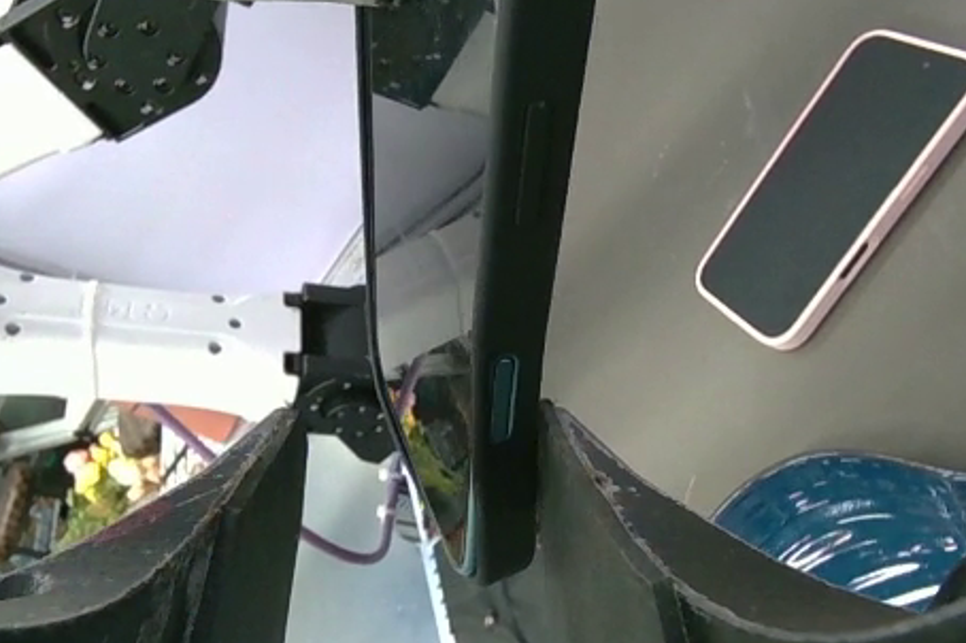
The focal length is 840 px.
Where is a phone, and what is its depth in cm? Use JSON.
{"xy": [898, 101], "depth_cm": 37.2}
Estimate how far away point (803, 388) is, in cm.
38.0
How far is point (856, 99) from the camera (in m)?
0.392
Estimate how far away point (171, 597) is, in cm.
7.2
